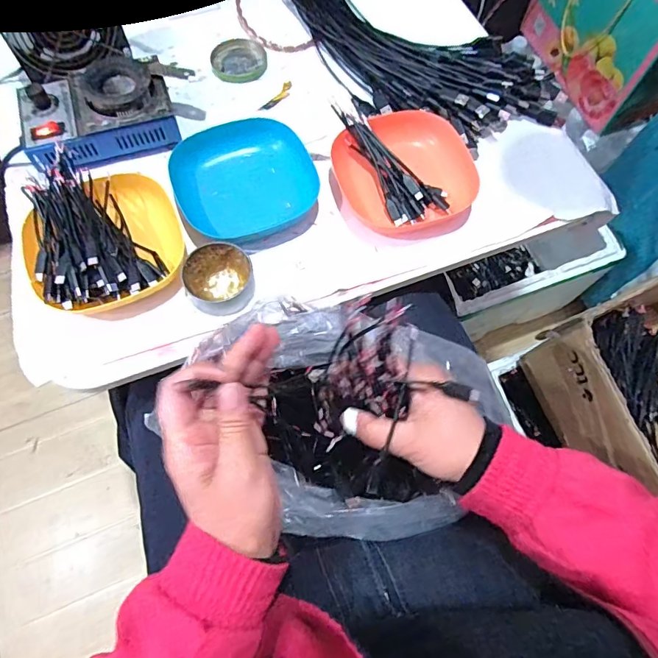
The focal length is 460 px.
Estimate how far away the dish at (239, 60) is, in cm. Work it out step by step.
Edge pixels: (210, 60), (267, 60)
True size ≈ 6.9 cm
Apparent size = 267 - 210 = 57 px
Distance = focal length · true size / apparent size = 460 · 6.9 / 57 = 55.7 cm
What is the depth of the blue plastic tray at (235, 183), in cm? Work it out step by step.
Edge pixels: (170, 182), (320, 182)
True size ≈ 15.5 cm
Apparent size = 320 - 170 = 150 px
Distance = focal length · true size / apparent size = 460 · 15.5 / 150 = 47.5 cm
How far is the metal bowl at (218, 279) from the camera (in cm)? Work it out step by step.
Edge pixels: (218, 242), (218, 315)
True size ≈ 6.8 cm
Apparent size = 315 - 242 = 73 px
Distance = focal length · true size / apparent size = 460 · 6.8 / 73 = 42.8 cm
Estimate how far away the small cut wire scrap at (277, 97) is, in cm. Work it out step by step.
Edge pixels: (289, 80), (260, 110)
True size ≈ 4.9 cm
Apparent size = √((289 - 260)² + (110 - 80)²) = 42 px
Distance = focal length · true size / apparent size = 460 · 4.9 / 42 = 53.7 cm
